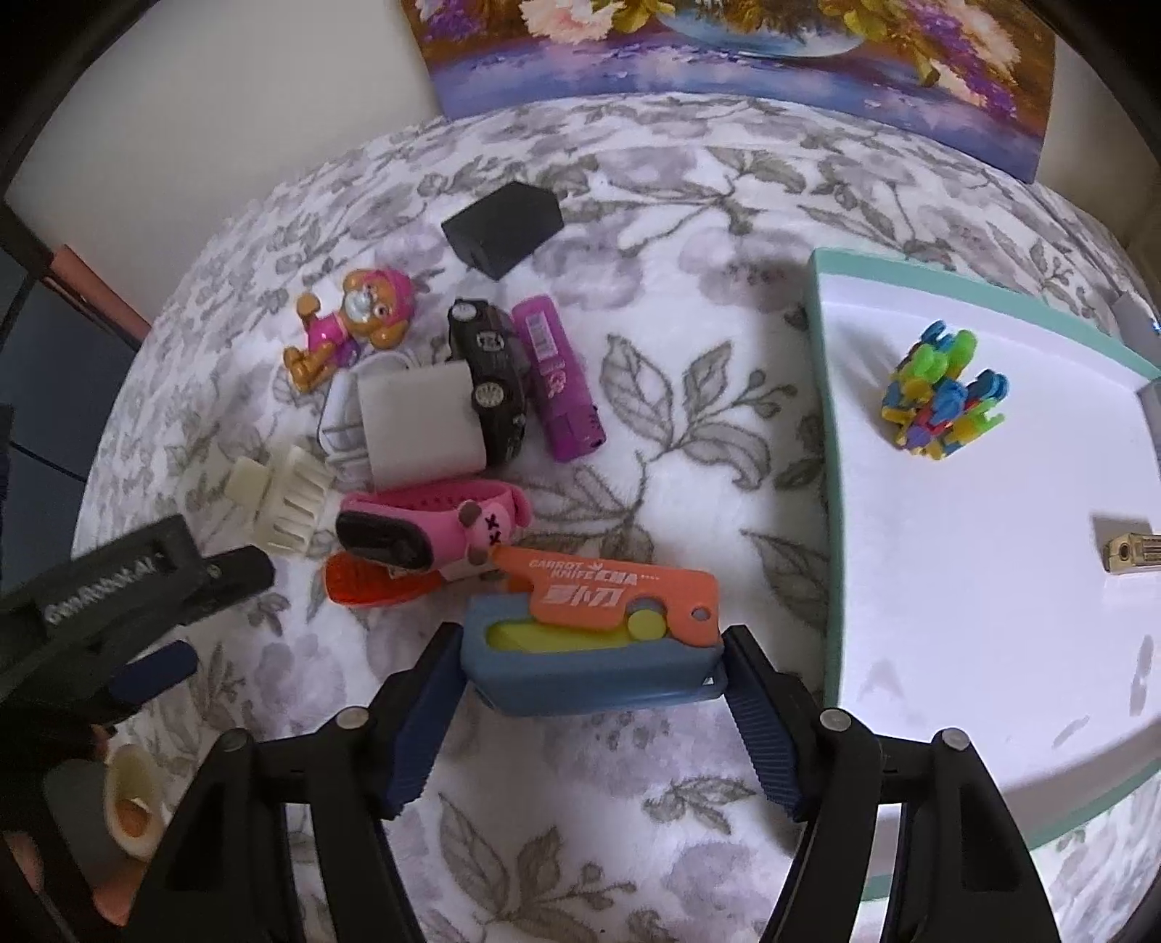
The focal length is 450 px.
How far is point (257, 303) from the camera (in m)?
0.271
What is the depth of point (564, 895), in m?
0.118
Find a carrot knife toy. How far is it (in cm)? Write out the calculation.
Position in the image: (596, 646)
Edges: (464, 631), (719, 631)
Size in the image = 719 − 464 = 255 px
Actual size ≈ 6.4 cm
Depth = focal length × actual size / size in the image = 450 × 6.4 / 255 = 11.3 cm
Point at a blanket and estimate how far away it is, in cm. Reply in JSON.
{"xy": [654, 189], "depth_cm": 20.5}
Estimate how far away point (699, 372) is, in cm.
16.6
